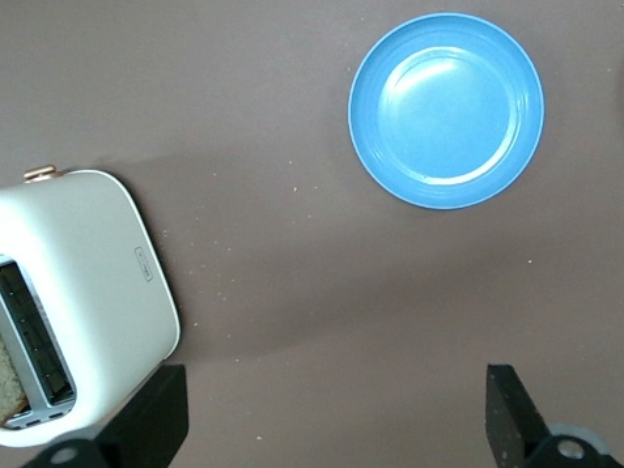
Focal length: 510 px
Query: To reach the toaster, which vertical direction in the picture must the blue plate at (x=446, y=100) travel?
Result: Down.
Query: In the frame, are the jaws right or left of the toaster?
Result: Right.
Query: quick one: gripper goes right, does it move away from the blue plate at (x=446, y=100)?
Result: No.
